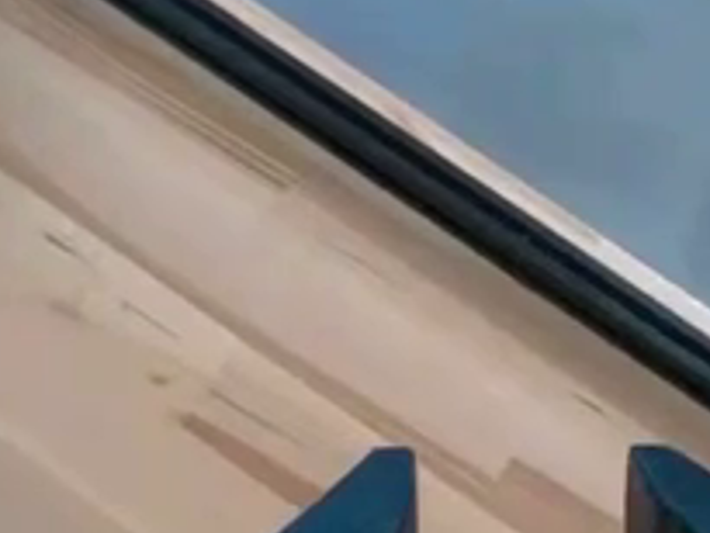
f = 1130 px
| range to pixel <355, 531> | 8 centimeters |
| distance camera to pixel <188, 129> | 51 centimeters |
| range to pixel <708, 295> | 150 centimeters |
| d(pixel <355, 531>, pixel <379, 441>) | 38 centimeters |
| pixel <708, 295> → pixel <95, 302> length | 119 centimeters |
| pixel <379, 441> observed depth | 46 centimeters |
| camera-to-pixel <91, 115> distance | 50 centimeters |
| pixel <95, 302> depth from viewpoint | 47 centimeters |
